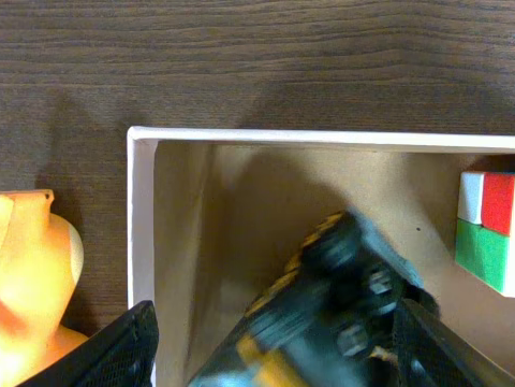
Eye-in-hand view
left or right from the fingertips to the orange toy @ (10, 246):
left
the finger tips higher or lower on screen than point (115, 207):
lower
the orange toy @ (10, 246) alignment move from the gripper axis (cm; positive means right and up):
(-12.2, -2.1)
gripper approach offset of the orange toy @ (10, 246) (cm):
6.6
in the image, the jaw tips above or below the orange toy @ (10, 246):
below
